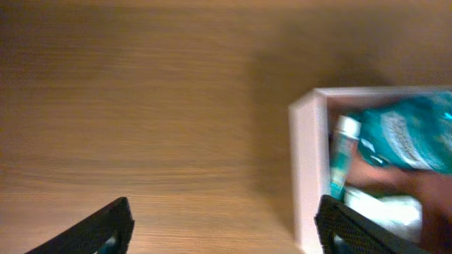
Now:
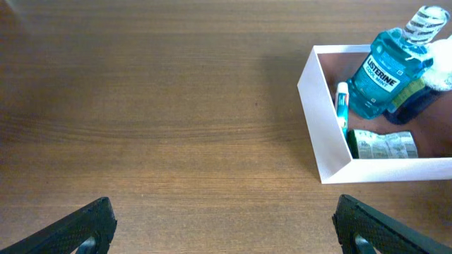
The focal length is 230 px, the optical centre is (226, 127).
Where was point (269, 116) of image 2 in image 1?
[252, 156]
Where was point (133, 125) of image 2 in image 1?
[88, 167]
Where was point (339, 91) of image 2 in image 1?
[345, 135]
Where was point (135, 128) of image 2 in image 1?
[90, 170]
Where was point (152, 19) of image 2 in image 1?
out of view
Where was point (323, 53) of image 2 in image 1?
[331, 98]
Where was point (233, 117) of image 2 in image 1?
[207, 157]
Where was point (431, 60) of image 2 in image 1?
out of view
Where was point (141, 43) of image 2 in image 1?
[85, 30]
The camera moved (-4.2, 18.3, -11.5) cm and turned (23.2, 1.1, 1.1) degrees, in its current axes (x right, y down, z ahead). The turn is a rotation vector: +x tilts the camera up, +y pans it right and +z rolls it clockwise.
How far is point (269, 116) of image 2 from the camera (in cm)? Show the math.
In image 1: (252, 156)
Lens distortion: small
Corrected for the turn = (252, 156) rotated by (-23.2, -1.1, -1.1) degrees = (253, 261)
Parallax in y = 261 - 116 = 145 px
Pixels from centre = 261 - 127 = 134 px
Depth = (focal length * move down - pixels from centre * move ahead) / parallax = (230 * 18.3 - 134 * (-11.5)) / 145 = (4209 - (-1541)) / 145 = 5750 / 145 = 39.7 cm
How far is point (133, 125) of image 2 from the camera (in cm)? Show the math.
In image 1: (88, 167)
Lens distortion: small
Corrected for the turn = (88, 167) rotated by (-23.2, -1.1, -1.1) degrees = (58, 282)
Parallax in y = 282 - 125 = 157 px
Pixels from centre = 282 - 127 = 155 px
Depth = (focal length * move down - pixels from centre * move ahead) / parallax = (230 * 18.3 - 155 * (-11.5)) / 157 = (4209 - (-1782.5)) / 157 = 5991.5 / 157 = 38.2 cm
